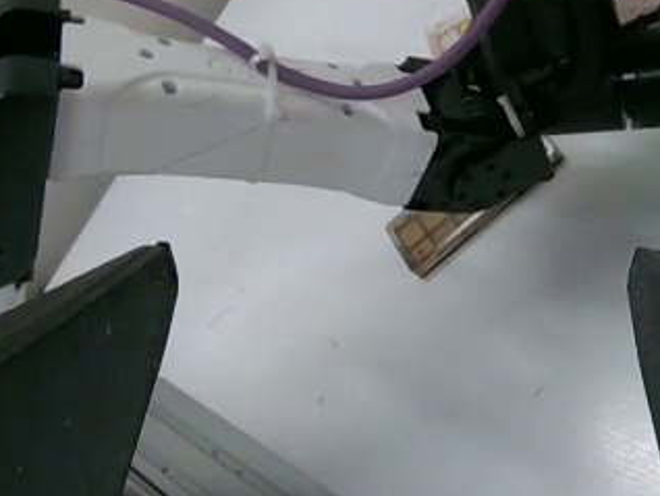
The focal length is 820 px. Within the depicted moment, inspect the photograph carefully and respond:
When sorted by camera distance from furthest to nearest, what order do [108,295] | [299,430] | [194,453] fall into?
[194,453] > [299,430] > [108,295]

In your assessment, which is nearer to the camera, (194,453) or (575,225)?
(575,225)

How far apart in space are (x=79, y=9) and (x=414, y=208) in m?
0.573

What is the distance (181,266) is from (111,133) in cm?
38.8

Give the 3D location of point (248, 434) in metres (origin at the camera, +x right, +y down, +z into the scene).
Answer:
(-0.056, 0.131, 0.605)

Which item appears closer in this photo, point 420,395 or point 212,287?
point 420,395

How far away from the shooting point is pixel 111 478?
130 millimetres

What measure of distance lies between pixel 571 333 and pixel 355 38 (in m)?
0.369

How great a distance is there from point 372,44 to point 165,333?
0.591m

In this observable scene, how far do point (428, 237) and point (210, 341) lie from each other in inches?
8.23

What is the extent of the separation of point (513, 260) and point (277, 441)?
0.207m

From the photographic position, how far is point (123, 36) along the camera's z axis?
370 millimetres

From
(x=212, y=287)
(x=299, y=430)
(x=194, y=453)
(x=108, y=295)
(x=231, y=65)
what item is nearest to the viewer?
(x=108, y=295)

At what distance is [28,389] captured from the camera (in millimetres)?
104

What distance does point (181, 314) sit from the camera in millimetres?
710

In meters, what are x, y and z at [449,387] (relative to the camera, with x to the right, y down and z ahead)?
(0.075, 0.086, 0.512)

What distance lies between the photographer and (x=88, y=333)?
119mm

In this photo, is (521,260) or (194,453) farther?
(194,453)

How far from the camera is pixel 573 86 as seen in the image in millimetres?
397

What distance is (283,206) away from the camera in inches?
27.06

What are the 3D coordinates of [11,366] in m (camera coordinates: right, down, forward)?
(-0.036, 0.013, 0.100)

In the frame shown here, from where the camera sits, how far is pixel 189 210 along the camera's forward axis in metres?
0.769

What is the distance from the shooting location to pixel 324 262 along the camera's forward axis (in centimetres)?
62.8
